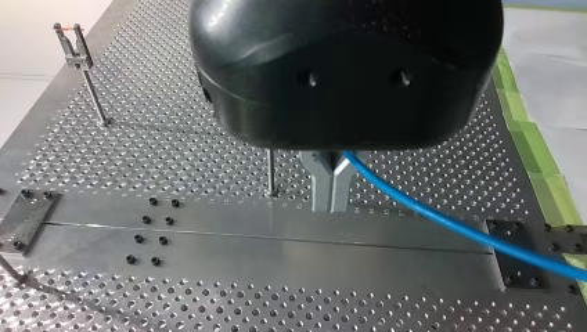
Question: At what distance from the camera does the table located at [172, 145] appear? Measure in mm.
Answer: roughly 651 millimeters

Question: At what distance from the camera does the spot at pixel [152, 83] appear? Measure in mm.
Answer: roughly 753 millimeters

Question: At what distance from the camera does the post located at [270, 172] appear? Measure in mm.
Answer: roughly 561 millimeters

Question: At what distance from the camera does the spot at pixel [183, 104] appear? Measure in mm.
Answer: roughly 718 millimeters

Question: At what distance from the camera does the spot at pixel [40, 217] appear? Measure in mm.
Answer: roughly 549 millimeters

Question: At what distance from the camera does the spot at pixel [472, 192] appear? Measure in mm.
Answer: roughly 602 millimeters

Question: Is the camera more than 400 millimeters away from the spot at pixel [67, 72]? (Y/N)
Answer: Y

